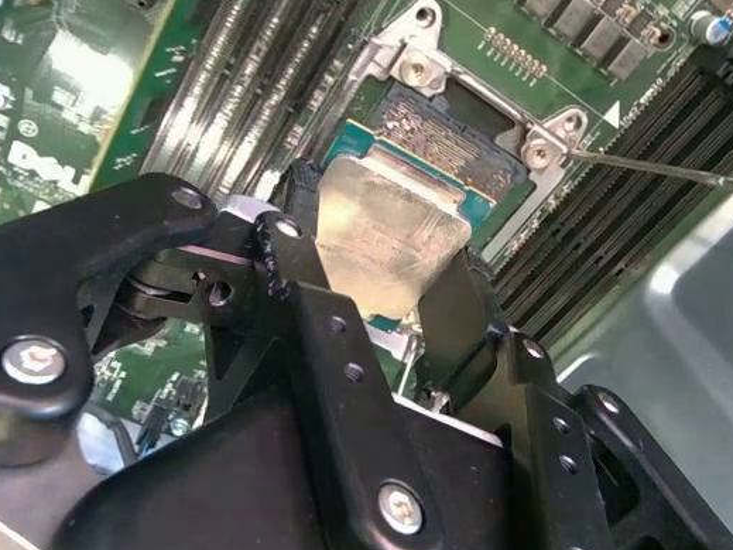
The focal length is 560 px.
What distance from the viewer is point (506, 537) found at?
76 millimetres

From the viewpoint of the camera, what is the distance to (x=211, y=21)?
14.7 cm

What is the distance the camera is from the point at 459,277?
0.146 meters

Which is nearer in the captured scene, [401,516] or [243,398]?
[401,516]

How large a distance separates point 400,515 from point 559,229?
0.473 feet

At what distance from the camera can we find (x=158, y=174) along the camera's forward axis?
0.345 feet

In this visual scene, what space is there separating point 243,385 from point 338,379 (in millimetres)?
27

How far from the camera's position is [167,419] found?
0.229 meters

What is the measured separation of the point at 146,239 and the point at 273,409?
0.036m

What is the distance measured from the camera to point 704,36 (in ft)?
0.508

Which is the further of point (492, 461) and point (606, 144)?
point (606, 144)

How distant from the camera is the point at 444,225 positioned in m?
0.146

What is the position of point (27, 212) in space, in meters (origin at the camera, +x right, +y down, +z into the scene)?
(-0.110, -0.020, 0.176)

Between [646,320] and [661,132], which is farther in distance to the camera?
[646,320]

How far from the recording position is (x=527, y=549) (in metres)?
0.071

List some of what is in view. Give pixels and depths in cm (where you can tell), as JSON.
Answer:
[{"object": "cpu", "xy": [389, 222], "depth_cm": 14.5}, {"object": "thin locking lever", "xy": [685, 170]}]

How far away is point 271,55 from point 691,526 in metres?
0.142

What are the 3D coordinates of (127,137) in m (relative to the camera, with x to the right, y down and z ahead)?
(-0.061, -0.035, 0.141)
